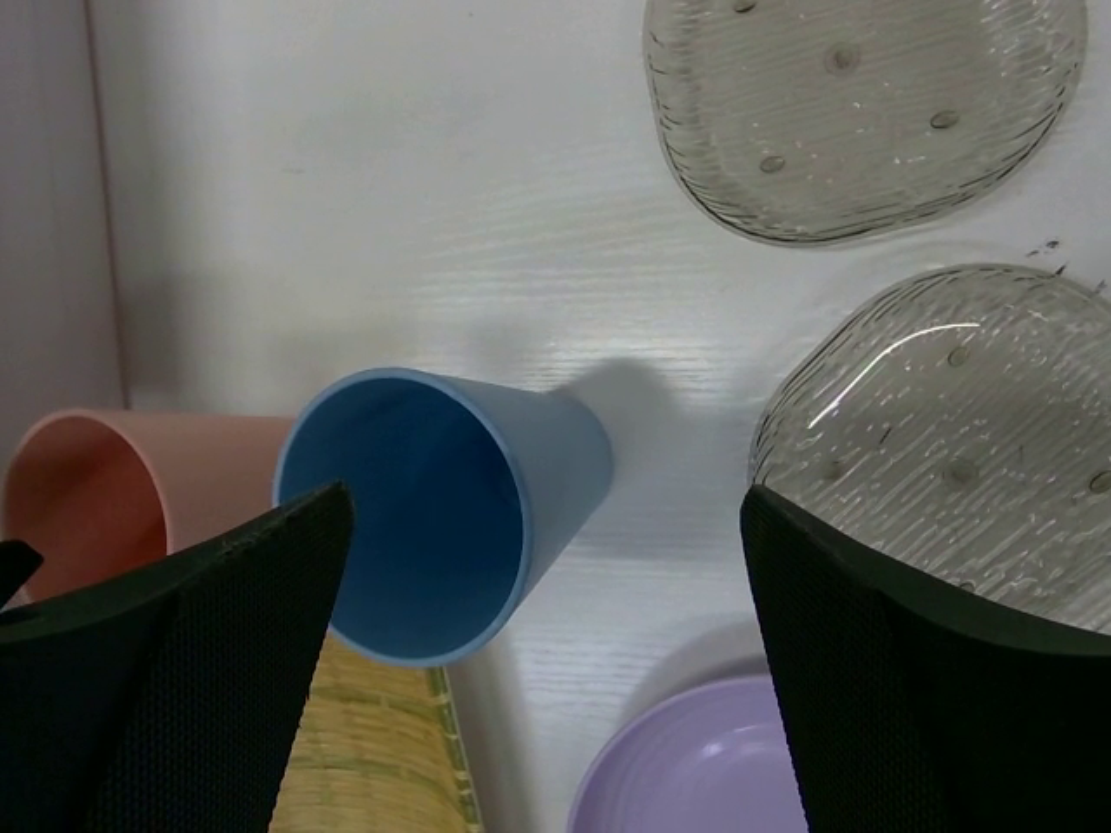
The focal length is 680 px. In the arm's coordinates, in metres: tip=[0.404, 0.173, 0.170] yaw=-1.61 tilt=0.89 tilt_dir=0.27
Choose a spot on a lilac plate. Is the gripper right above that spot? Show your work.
Lilac plate: at (700, 764)
Spot straight below the gripper: (686, 443)
Offset right in the image: about 0.007 m
Offset up in the image: about -0.139 m
Image right, in the arm's axes = (cos(yaw), sin(yaw)) = (cos(-1.61), sin(-1.61)) = (-0.039, -0.999)
Image up, in the arm's axes = (-sin(yaw), cos(yaw)) = (0.999, -0.039)
Move = offset right * image right + offset up * image up = 0.007 * (-0.039, -0.999) + (-0.139) * (0.999, -0.039) = (-0.139, -0.002) m
Goal = tip + move = (0.404, 0.173) + (-0.139, -0.002) = (0.265, 0.171) m
Length of the move = sqrt((-0.139)^2 + (-0.002)^2) = 0.139 m
Lined up (within 0.02 m)? 0.139 >= 0.02, so no
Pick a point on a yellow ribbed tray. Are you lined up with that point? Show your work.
Yellow ribbed tray: at (375, 759)
Spot straight below the gripper: (686, 443)
Offset right in the image: about -0.156 m
Offset up in the image: about -0.165 m
Image right, in the arm's axes = (cos(yaw), sin(yaw)) = (cos(-1.61), sin(-1.61)) = (-0.039, -0.999)
Image up, in the arm's axes = (-sin(yaw), cos(yaw)) = (0.999, -0.039)
Move = offset right * image right + offset up * image up = -0.156 * (-0.039, -0.999) + (-0.165) * (0.999, -0.039) = (-0.159, 0.162) m
Goal = tip + move = (0.404, 0.173) + (-0.159, 0.162) = (0.245, 0.335) m
Length of the move = sqrt((-0.159)^2 + 0.162^2) = 0.227 m
Lined up (within 0.02 m)? 0.227 >= 0.02, so no
